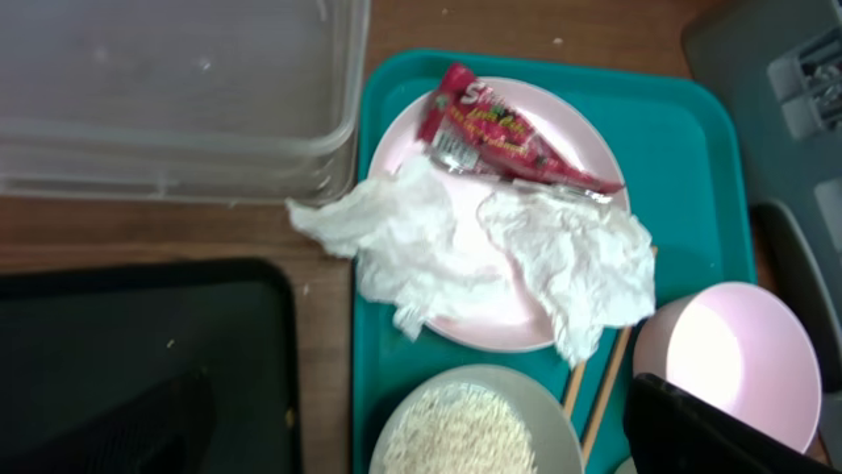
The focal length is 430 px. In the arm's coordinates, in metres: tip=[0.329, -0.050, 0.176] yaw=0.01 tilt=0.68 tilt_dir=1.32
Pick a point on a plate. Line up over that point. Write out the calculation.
Plate: pixel (504, 327)
Going straight down, the gripper lands at: (361, 348)
Gap right in the picture ≈ 0.093 m
Gap up in the picture ≈ 0.014 m
Picture right, in the arm's axes = (cos(yaw), sin(yaw)) = (cos(0.01), sin(0.01)) = (1.000, 0.010)
Picture up, in the arm's axes = (-sin(yaw), cos(yaw)) = (-0.010, 1.000)
Move = gap right × picture right + gap up × picture up = 0.093 × (1.000, 0.010) + 0.014 × (-0.010, 1.000) = (0.093, 0.015) m
Goal = tip + move = (0.329, -0.050) + (0.093, 0.015) = (0.422, -0.035) m
Length of the move = √(0.093² + 0.015²) = 0.094 m
Already lined up (within 0.02 m)? 0.094 ≥ 0.02, so no
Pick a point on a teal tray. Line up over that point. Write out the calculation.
Teal tray: pixel (662, 123)
Going straight down, the gripper lands at: (361, 348)
Gap right in the picture ≈ 0.237 m
Gap up in the picture ≈ 0.178 m
Picture right, in the arm's axes = (cos(yaw), sin(yaw)) = (cos(0.01), sin(0.01)) = (1.000, 0.010)
Picture up, in the arm's axes = (-sin(yaw), cos(yaw)) = (-0.010, 1.000)
Move = gap right × picture right + gap up × picture up = 0.237 × (1.000, 0.010) + 0.178 × (-0.010, 1.000) = (0.235, 0.180) m
Goal = tip + move = (0.329, -0.050) + (0.235, 0.180) = (0.564, 0.130) m
Length of the move = √(0.235² + 0.180²) = 0.296 m
Already lined up (within 0.02 m)? 0.296 ≥ 0.02, so no
